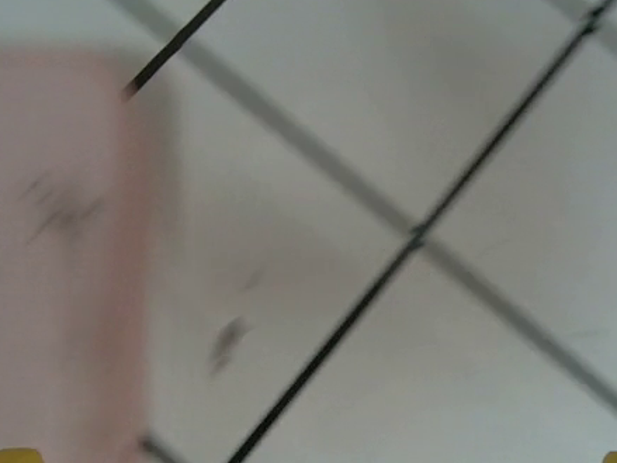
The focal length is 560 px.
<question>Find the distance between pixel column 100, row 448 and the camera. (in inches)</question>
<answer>Approximately 6.2in.</answer>
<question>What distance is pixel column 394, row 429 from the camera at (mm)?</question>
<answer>Approximately 163mm.</answer>
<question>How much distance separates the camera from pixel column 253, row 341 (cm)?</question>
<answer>Approximately 16.5cm.</answer>
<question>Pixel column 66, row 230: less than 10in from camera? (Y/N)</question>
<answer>Y.</answer>
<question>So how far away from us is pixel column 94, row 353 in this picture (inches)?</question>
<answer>Approximately 6.4in.</answer>
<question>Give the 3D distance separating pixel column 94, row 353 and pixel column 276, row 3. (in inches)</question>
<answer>Approximately 4.9in.</answer>
